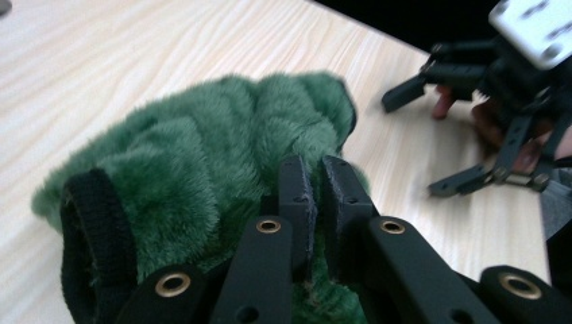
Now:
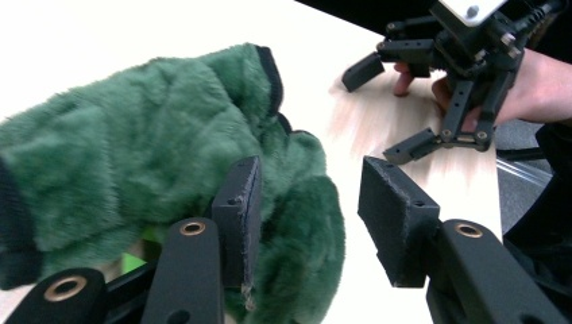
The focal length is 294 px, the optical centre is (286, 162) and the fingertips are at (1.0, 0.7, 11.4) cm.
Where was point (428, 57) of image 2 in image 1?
[477, 84]
